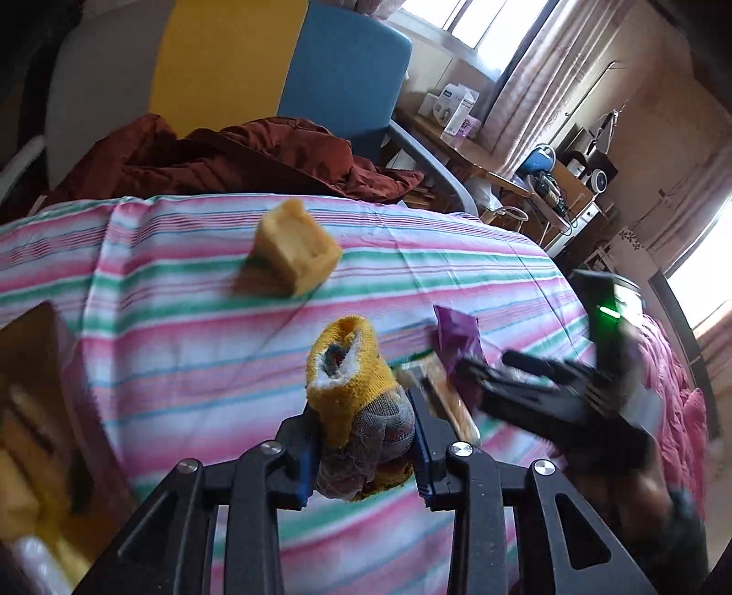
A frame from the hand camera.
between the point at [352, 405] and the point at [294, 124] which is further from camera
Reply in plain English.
Of the point at [352, 405] and the point at [294, 124], the camera is farther from the point at [294, 124].
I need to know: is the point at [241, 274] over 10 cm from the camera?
Yep.
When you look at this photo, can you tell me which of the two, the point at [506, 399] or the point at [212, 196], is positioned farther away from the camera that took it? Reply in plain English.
Of the point at [506, 399] and the point at [212, 196], the more distant from the viewpoint is the point at [212, 196].
